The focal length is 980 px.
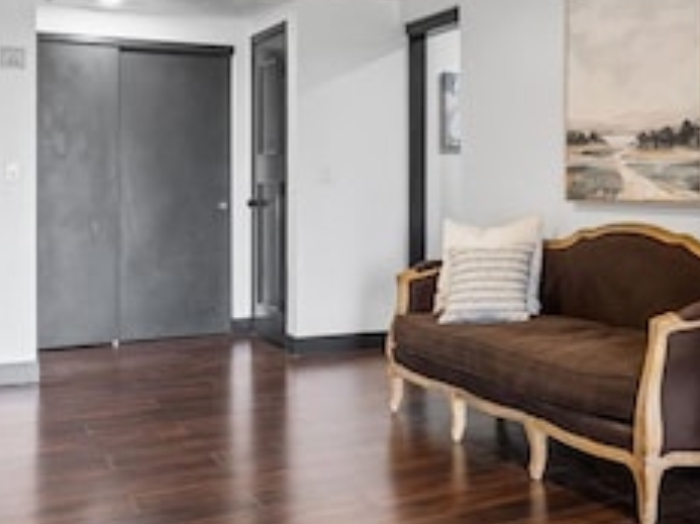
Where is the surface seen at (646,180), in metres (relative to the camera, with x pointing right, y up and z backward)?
(1.35, 0.37, -4.32)

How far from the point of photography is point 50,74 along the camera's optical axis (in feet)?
24.8

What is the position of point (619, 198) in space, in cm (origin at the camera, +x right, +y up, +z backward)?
(128, 30, -454)

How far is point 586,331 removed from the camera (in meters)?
4.17

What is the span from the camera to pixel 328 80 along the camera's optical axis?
270 inches

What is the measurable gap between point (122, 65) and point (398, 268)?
255 cm

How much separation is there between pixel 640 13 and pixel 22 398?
389 centimetres

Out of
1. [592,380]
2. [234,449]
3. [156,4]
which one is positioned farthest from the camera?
[156,4]

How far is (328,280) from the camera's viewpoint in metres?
6.93

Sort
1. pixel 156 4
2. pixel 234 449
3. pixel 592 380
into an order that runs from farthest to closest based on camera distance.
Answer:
pixel 156 4
pixel 234 449
pixel 592 380

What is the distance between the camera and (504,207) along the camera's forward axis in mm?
5649

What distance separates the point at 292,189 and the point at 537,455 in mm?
3485

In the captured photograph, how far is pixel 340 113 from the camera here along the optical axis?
22.6 ft

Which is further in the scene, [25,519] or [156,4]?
[156,4]

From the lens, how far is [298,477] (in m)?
4.06

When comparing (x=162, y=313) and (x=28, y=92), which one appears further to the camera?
(x=162, y=313)

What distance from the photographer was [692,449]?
10.7 feet

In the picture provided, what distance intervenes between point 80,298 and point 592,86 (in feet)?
14.5

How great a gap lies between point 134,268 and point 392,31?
2593 mm

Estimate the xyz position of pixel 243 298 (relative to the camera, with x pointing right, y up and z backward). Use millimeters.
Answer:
(-766, -264, -8075)

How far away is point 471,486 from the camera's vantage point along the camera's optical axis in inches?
150

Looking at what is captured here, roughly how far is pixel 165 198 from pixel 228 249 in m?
0.61
